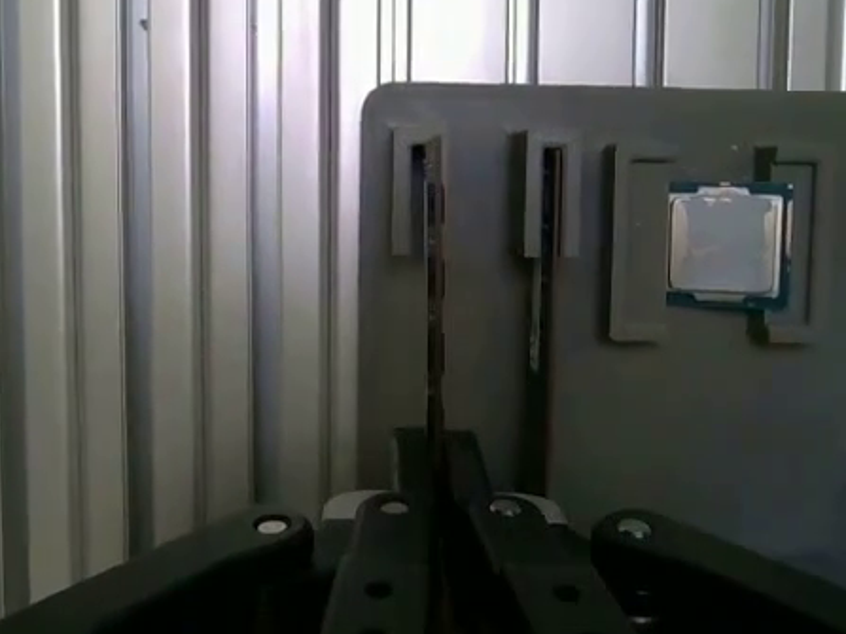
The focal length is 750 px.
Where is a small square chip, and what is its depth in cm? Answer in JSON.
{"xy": [729, 229], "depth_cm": 21.6}
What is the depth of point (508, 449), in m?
0.226
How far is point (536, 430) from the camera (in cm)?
22.6
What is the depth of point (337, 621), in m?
0.082
